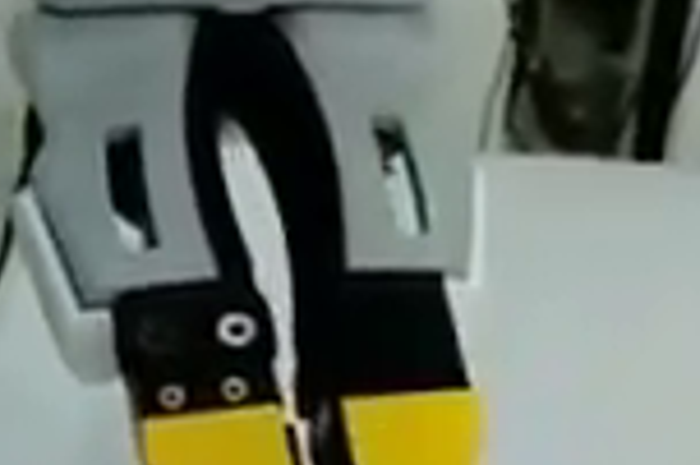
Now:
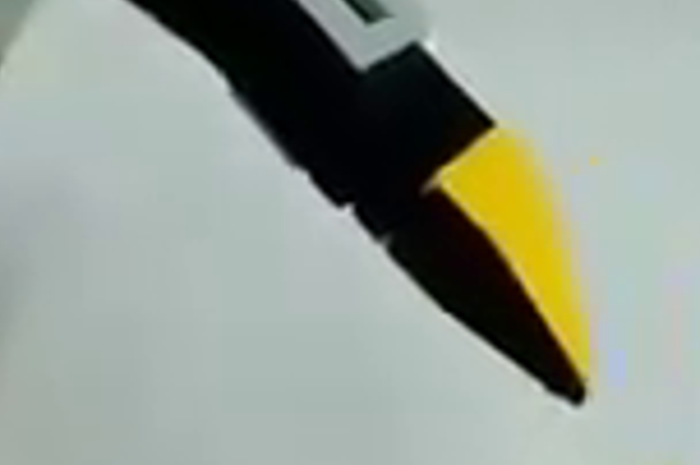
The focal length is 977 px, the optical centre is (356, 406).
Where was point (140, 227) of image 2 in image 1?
hidden
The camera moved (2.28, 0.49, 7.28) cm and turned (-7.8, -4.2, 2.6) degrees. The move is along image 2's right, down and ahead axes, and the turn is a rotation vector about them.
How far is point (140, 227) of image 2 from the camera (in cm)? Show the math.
Same point in image 1: hidden, so can't triangulate
Estimated depth ≈ 30.2 cm
